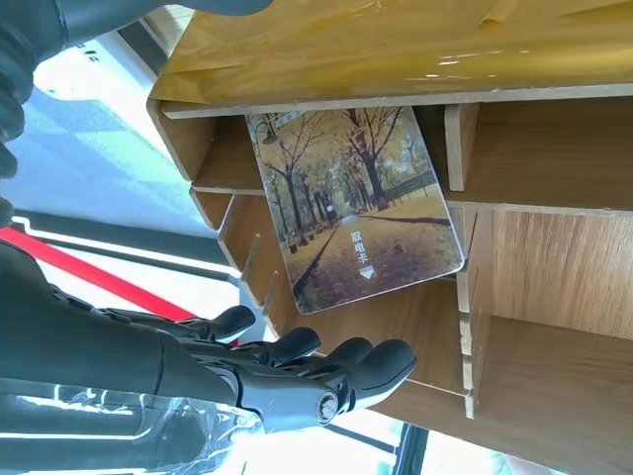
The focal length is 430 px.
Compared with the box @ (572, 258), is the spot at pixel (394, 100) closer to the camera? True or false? true
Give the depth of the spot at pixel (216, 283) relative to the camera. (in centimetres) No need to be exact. 335 cm
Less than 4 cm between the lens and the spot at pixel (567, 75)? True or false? false
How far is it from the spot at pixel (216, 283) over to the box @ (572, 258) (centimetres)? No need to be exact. 332 cm
